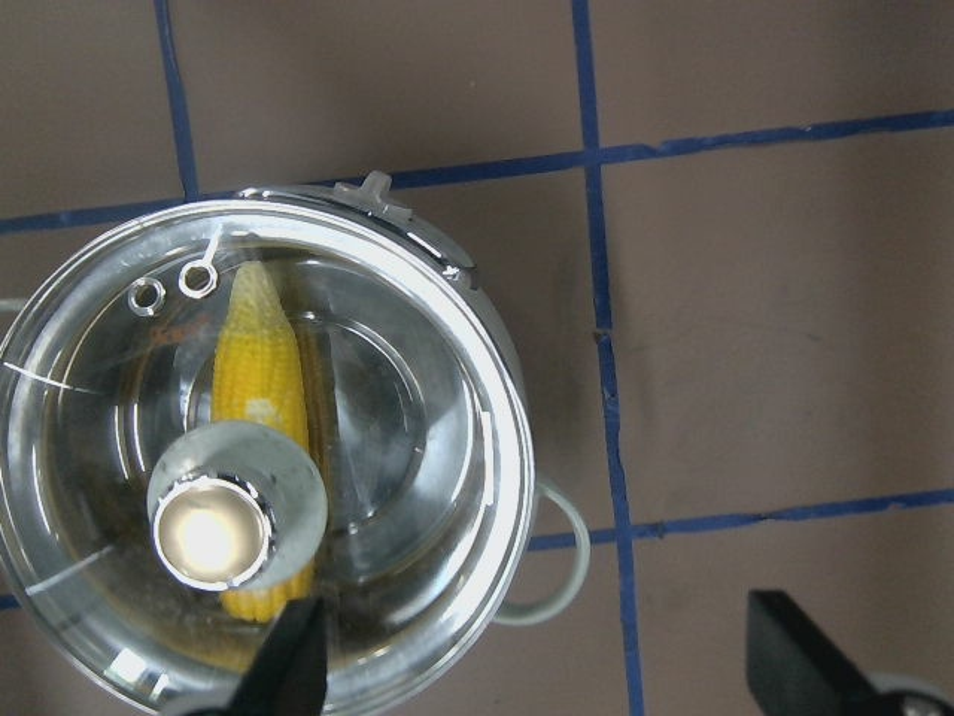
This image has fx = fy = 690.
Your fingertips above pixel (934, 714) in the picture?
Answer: yes
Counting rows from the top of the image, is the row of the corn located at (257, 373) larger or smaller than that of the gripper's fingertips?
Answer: smaller
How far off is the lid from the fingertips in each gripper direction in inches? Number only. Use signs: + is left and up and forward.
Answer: [7.5, 1.7, 8.1]
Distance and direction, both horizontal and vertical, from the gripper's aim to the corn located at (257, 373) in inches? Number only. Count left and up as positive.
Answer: [4.9, 1.3]
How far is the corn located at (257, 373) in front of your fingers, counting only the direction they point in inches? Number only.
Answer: 7.4
